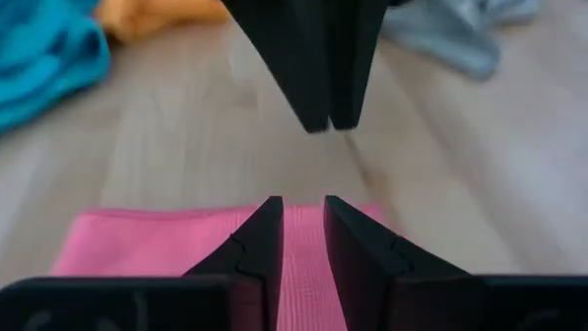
the blue towel at <32, 50> horizontal side vs hand:
left
the cloth at <125, 242> relative offset (hand frame) (centimeters; count right and up and forward as positive):
[-8.4, -3.7, +3.5]
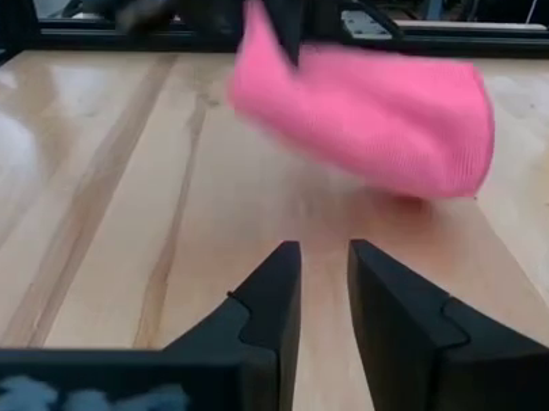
the pink towel at <384, 113> horizontal side vs hand:
right
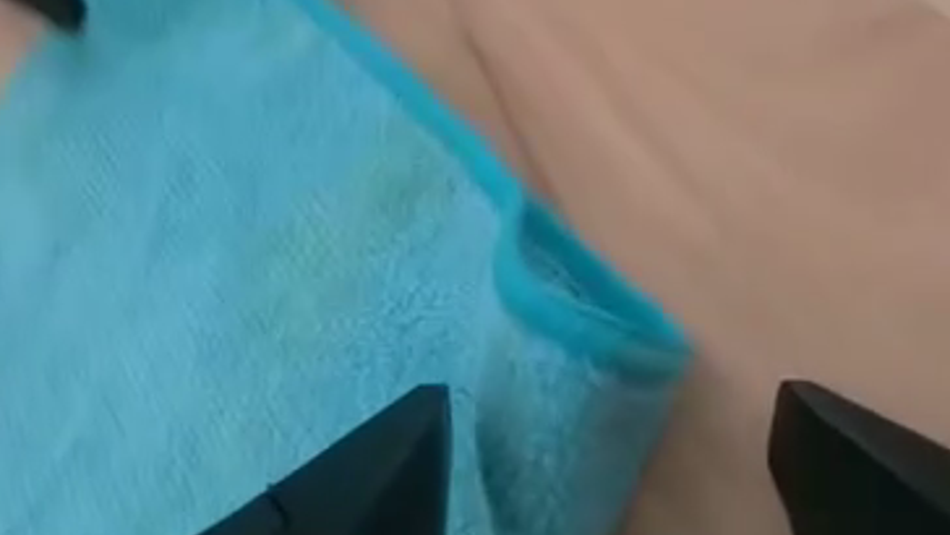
the blue cloth at <228, 244> horizontal side vs hand:
left
